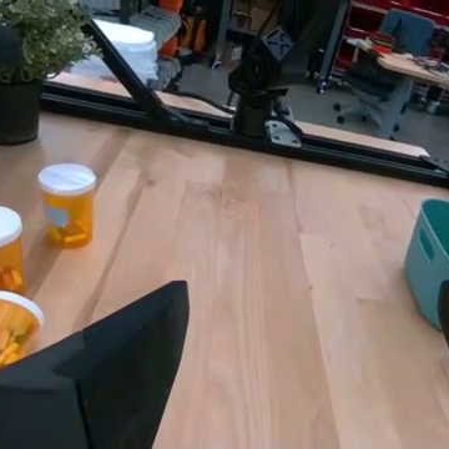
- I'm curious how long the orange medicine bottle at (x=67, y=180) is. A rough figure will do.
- 75 millimetres
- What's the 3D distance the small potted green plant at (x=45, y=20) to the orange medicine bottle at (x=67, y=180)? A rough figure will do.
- 189 millimetres
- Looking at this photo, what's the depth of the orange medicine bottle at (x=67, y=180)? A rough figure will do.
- 340 millimetres
